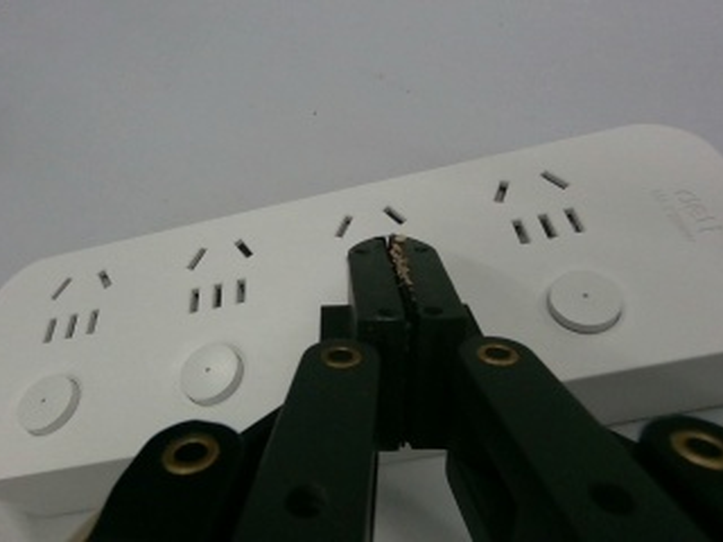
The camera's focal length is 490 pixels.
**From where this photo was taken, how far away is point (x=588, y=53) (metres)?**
Maybe 0.209 m.

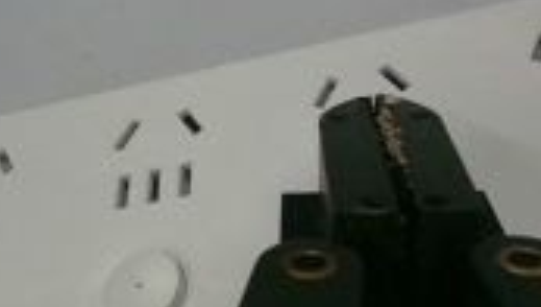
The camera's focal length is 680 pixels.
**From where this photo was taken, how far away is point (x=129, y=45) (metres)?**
Maybe 0.210 m.

